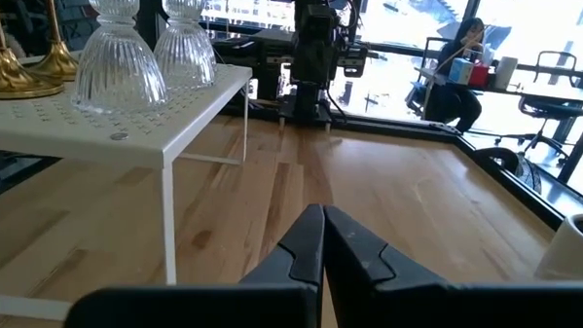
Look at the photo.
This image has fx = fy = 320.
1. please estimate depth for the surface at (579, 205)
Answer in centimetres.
Maybe 256.4 cm.
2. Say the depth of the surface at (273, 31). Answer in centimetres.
Looks like 137.8 cm.
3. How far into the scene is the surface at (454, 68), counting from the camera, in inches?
Roughly 90.4 in.
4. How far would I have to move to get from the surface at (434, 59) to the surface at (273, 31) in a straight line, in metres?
Roughly 2.044 m in a straight line.
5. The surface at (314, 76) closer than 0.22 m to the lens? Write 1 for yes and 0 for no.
0
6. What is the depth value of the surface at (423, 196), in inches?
Depth: 19.5 in.
